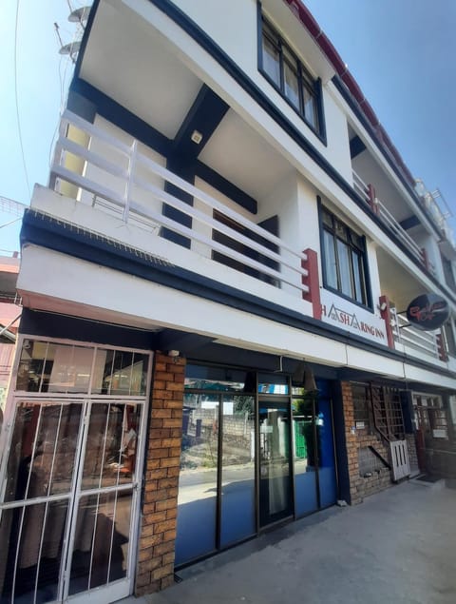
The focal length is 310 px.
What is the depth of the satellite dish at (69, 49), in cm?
405.1
